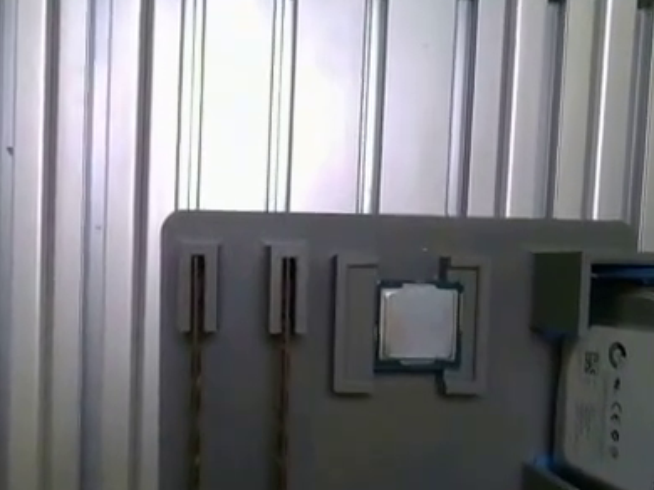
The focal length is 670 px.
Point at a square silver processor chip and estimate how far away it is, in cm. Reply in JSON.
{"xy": [420, 311], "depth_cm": 27.1}
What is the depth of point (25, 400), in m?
0.29
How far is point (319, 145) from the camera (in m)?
0.28
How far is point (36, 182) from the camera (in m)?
0.28
